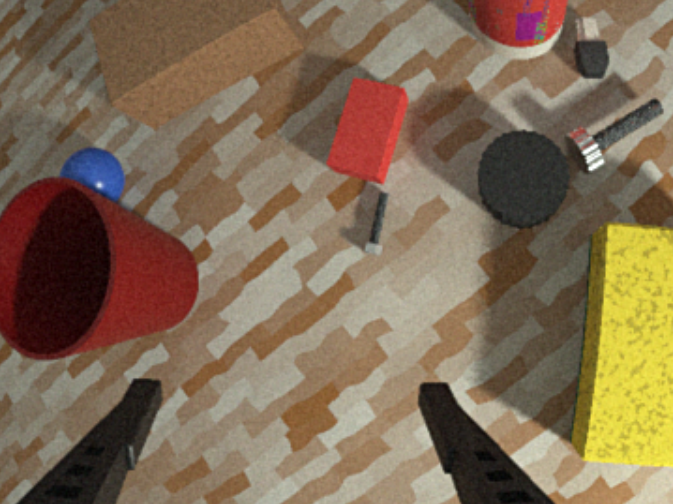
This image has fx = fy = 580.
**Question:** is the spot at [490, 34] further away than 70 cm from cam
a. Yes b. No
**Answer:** b. No

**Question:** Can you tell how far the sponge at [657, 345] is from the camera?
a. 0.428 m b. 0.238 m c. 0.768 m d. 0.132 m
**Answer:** b. 0.238 m

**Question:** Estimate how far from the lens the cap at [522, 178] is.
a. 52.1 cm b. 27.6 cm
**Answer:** b. 27.6 cm

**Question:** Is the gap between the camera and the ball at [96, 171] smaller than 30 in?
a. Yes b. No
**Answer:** a. Yes

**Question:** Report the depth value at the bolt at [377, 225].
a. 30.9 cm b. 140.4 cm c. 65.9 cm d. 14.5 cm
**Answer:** a. 30.9 cm

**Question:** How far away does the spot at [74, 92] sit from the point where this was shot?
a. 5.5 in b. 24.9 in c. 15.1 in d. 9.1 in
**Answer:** c. 15.1 in

